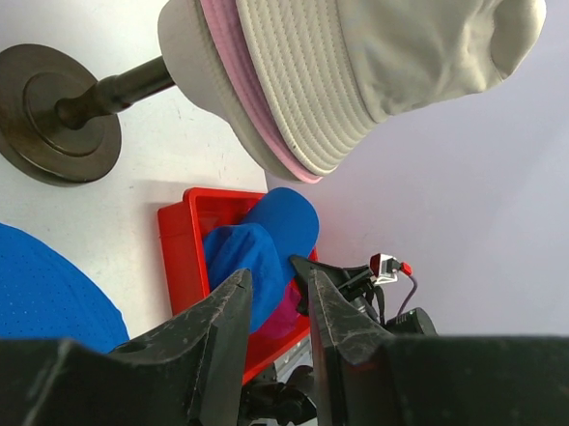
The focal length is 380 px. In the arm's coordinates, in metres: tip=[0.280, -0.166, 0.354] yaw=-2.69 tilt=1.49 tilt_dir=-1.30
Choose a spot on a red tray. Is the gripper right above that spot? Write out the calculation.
Red tray: pixel (183, 256)
Spot straight below the gripper: (86, 311)
Error right in the image: about 0.241 m
Error up in the image: about 0.165 m
Image right, in the arm's axes = (cos(yaw), sin(yaw)) = (cos(-2.69), sin(-2.69)) = (-0.900, -0.436)
Image up, in the arm's axes = (-sin(yaw), cos(yaw)) = (0.436, -0.900)
Move = error right * image right + error up * image up = 0.241 * (-0.900, -0.436) + 0.165 * (0.436, -0.900) = (-0.145, -0.254) m
Goal = tip + move = (0.280, -0.166) + (-0.145, -0.254) = (0.135, -0.420) m
Distance to move = sqrt((-0.145)^2 + (-0.254)^2) = 0.292 m
Lined up (within 0.02 m)? 0.292 >= 0.02, so no
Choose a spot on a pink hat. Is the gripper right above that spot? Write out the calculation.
Pink hat: pixel (244, 92)
Spot straight below the gripper: (86, 311)
Error right in the image: about 0.015 m
Error up in the image: about 0.136 m
Image right, in the arm's axes = (cos(yaw), sin(yaw)) = (cos(-2.69), sin(-2.69)) = (-0.900, -0.436)
Image up, in the arm's axes = (-sin(yaw), cos(yaw)) = (0.436, -0.900)
Move = error right * image right + error up * image up = 0.015 * (-0.900, -0.436) + 0.136 * (0.436, -0.900) = (0.046, -0.129) m
Goal = tip + move = (0.280, -0.166) + (0.046, -0.129) = (0.326, -0.295) m
Distance to move = sqrt(0.046^2 + (-0.129)^2) = 0.137 m
Lined up (within 0.02 m)? 0.137 >= 0.02, so no
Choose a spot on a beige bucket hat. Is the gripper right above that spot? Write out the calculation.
Beige bucket hat: pixel (378, 68)
Spot straight below the gripper: (86, 311)
Error right in the image: about 0.043 m
Error up in the image: about 0.149 m
Image right, in the arm's axes = (cos(yaw), sin(yaw)) = (cos(-2.69), sin(-2.69)) = (-0.900, -0.436)
Image up, in the arm's axes = (-sin(yaw), cos(yaw)) = (0.436, -0.900)
Move = error right * image right + error up * image up = 0.043 * (-0.900, -0.436) + 0.149 * (0.436, -0.900) = (0.026, -0.153) m
Goal = tip + move = (0.280, -0.166) + (0.026, -0.153) = (0.306, -0.319) m
Distance to move = sqrt(0.026^2 + (-0.153)^2) = 0.155 m
Lined up (within 0.02 m)? 0.155 >= 0.02, so no
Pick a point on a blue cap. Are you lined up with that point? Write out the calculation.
Blue cap: pixel (267, 241)
Spot straight below the gripper: (86, 311)
Error right in the image: about 0.315 m
Error up in the image: about 0.203 m
Image right, in the arm's axes = (cos(yaw), sin(yaw)) = (cos(-2.69), sin(-2.69)) = (-0.900, -0.436)
Image up, in the arm's axes = (-sin(yaw), cos(yaw)) = (0.436, -0.900)
Move = error right * image right + error up * image up = 0.315 * (-0.900, -0.436) + 0.203 * (0.436, -0.900) = (-0.195, -0.320) m
Goal = tip + move = (0.280, -0.166) + (-0.195, -0.320) = (0.085, -0.486) m
Distance to move = sqrt((-0.195)^2 + (-0.320)^2) = 0.375 m
Lined up (within 0.02 m)? 0.375 >= 0.02, so no
